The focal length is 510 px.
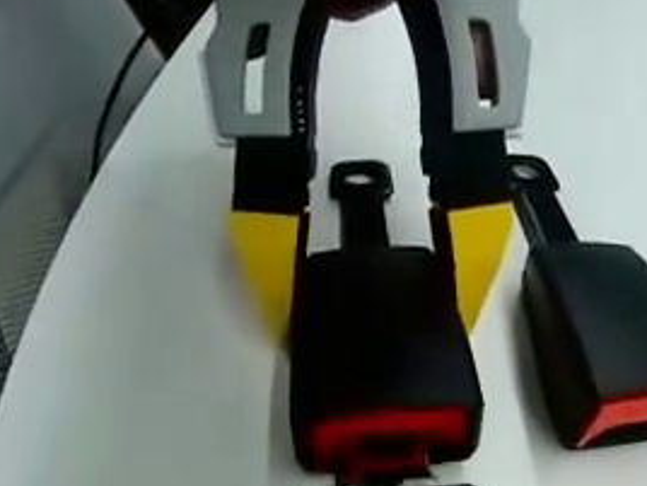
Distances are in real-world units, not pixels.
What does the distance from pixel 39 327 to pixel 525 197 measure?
216 mm

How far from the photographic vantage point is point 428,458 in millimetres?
130

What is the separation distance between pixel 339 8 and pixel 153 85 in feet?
0.749

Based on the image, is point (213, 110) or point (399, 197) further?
point (399, 197)

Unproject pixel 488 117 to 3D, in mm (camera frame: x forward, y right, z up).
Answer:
(144, 47, 39)

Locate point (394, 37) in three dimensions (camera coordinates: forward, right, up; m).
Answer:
(0.414, 0.056, 0.179)

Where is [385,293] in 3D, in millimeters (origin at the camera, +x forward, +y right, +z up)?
(152, 18, -15)

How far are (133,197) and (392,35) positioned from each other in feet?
0.900

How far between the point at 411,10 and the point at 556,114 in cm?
19.5

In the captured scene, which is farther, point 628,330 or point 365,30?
point 365,30

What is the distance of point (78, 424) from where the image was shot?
15.3cm

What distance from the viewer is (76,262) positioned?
0.216m

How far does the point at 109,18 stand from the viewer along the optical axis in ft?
1.159

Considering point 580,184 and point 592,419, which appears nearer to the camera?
point 592,419

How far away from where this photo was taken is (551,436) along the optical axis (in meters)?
0.140

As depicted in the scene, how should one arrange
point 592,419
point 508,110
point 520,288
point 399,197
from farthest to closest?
point 399,197
point 520,288
point 508,110
point 592,419

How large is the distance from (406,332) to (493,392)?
0.135 feet

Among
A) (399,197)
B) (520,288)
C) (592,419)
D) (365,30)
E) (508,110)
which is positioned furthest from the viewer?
(365,30)

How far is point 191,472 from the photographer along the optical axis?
0.139m

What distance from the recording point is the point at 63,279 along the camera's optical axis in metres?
0.208

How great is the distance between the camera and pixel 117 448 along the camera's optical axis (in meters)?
0.146

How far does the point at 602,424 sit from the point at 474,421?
0.039 meters

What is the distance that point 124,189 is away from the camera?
0.839ft
